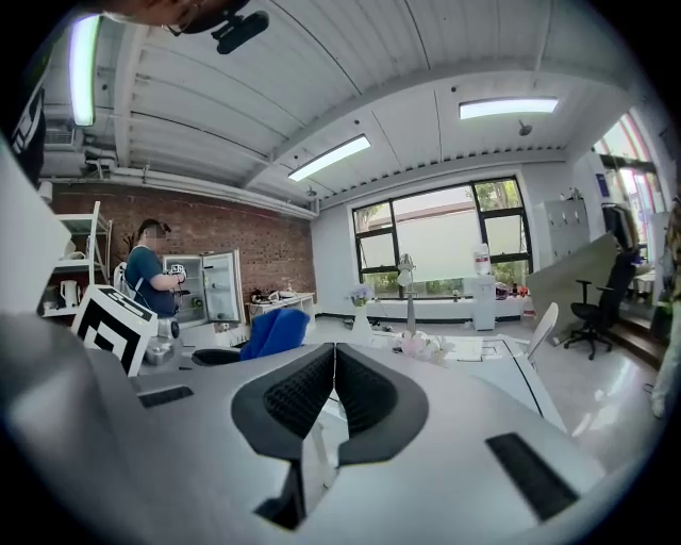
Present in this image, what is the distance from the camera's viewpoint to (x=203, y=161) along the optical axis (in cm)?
166.8

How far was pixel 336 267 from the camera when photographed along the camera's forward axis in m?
3.73

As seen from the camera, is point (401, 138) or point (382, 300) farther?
point (382, 300)

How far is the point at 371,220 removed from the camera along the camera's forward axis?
3.52 m

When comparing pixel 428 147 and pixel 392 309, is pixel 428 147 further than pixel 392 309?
No

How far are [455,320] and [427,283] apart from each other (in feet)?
2.93

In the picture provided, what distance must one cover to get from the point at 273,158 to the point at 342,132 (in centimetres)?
97.0

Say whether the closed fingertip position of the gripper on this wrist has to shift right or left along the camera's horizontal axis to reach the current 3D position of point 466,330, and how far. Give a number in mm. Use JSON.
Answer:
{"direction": "right", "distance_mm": 2010}

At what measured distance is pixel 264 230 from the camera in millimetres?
2954

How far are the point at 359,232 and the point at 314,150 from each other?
2.08m

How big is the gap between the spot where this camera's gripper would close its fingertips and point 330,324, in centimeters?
340.9

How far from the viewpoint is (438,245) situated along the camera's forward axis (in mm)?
2790

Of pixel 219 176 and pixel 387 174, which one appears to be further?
pixel 387 174

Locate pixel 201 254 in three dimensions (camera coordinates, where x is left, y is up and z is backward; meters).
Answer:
(1.599, 0.135, -1.544)

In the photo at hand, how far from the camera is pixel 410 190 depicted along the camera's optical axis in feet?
9.39

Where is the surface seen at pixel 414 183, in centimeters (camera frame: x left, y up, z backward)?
(-145.2, 158.2, -270.0)

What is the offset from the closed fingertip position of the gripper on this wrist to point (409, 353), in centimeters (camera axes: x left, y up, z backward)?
(-16.8, -14.6, -21.5)

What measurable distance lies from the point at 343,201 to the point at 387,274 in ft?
6.22

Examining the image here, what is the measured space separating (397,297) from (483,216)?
2332 millimetres

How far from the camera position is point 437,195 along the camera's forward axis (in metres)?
2.74

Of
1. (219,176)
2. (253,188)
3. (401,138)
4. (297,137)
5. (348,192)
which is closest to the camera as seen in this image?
(297,137)

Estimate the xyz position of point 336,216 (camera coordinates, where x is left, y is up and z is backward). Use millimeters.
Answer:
(37, 1174, -3679)

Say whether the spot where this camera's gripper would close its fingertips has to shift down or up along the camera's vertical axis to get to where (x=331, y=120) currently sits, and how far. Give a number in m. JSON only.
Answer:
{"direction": "up", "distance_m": 1.573}

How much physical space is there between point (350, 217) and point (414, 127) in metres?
2.25

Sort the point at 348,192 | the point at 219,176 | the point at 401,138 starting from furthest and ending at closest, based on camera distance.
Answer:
the point at 348,192
the point at 219,176
the point at 401,138

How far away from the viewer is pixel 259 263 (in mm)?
2820

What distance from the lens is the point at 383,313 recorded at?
311.2cm
